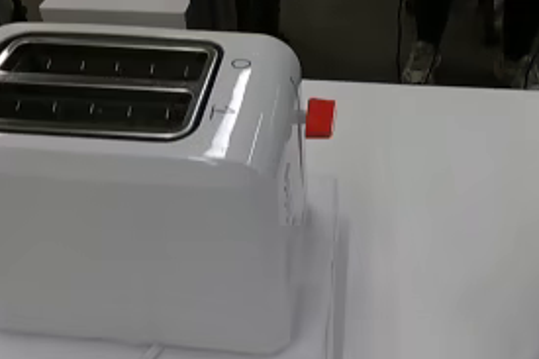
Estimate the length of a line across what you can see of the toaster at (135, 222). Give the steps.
True span ≈ 23.3 cm
Edges: (130, 342), (145, 31)
Apparent span = √((145 − 130)² + (342 − 31)²) = 311 px
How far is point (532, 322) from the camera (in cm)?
51.3
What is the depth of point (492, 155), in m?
0.670
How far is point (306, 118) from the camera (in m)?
0.420
